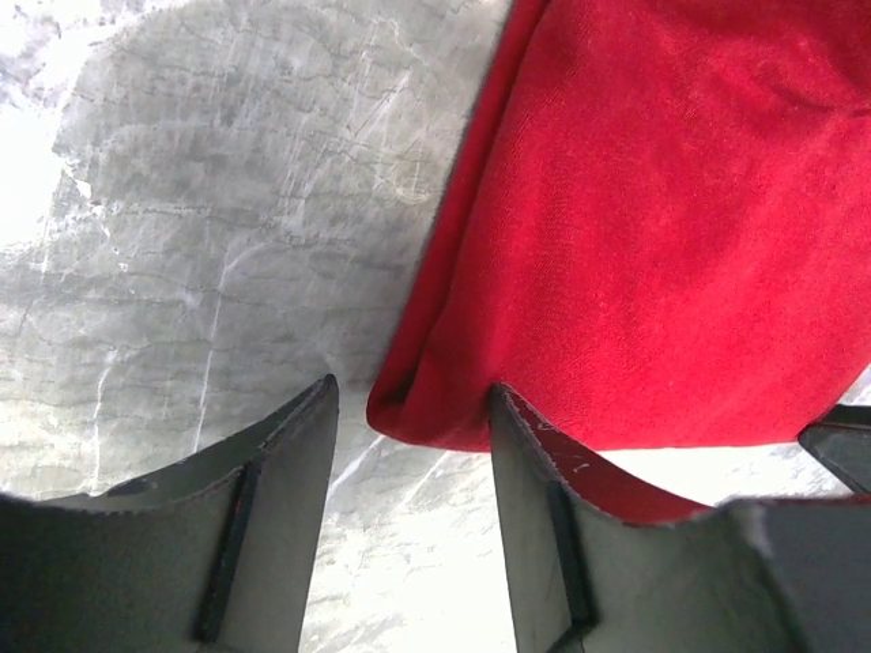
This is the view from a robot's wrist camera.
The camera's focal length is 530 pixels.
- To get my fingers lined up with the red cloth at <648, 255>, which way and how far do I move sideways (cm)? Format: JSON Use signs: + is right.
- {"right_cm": 6.8}
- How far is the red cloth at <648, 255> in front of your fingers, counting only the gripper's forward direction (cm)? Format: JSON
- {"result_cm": 3.5}
